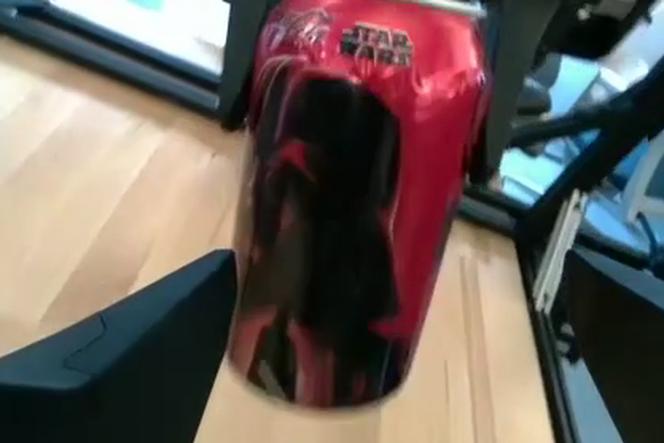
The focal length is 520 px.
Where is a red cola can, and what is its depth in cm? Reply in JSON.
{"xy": [368, 98], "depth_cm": 10.6}
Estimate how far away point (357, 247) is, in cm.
11.6
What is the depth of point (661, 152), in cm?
173.4
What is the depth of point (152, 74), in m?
0.625
